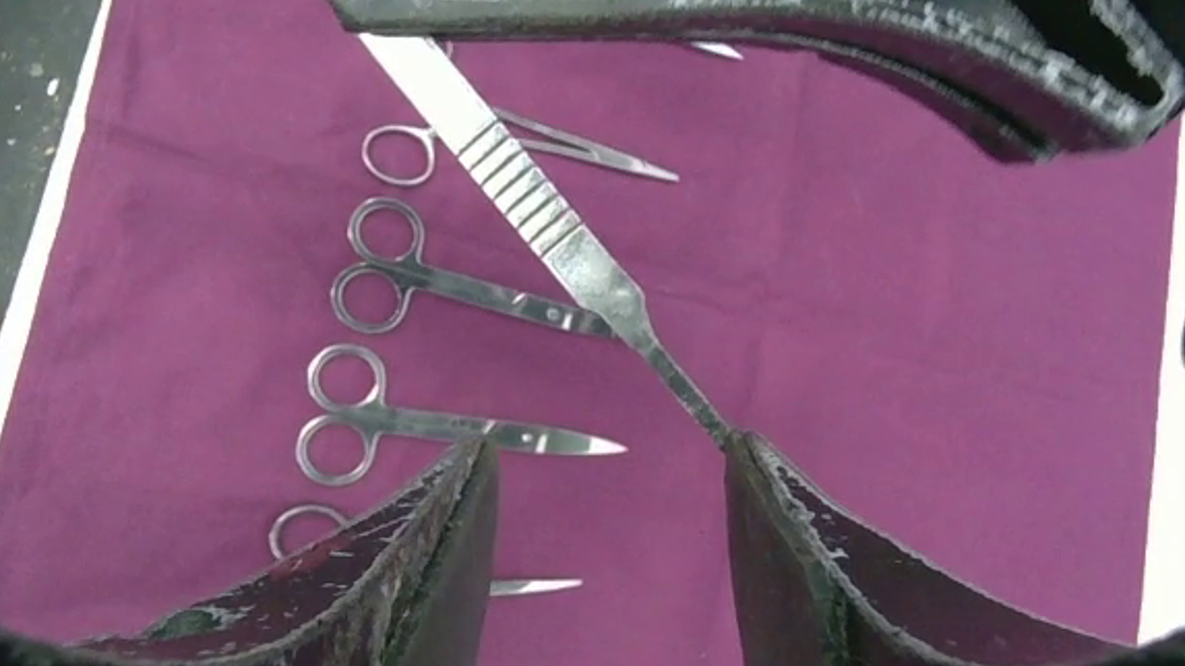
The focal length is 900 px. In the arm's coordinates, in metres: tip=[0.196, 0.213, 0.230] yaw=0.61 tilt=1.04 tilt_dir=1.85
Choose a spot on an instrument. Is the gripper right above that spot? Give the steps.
Instrument: at (404, 267)
Going straight down, the gripper lands at: (342, 434)
Gap right in the picture ~ 0.021 m
Gap up in the picture ~ 0.066 m
Picture right, in the arm's axes = (cos(yaw), sin(yaw)) = (cos(0.61), sin(0.61)) = (0.820, 0.573)
Picture up, in the arm's axes = (-sin(yaw), cos(yaw)) = (-0.573, 0.820)
Move = gap right * picture right + gap up * picture up = 0.021 * (0.820, 0.573) + 0.066 * (-0.573, 0.820) = (-0.021, 0.066) m
Target = tip + move = (0.196, 0.213) + (-0.021, 0.066) = (0.175, 0.279) m
Length of the move = sqrt((-0.021)**2 + 0.066**2) = 0.069 m
Lined up (within 0.02 m)? 0.069 >= 0.02, so no
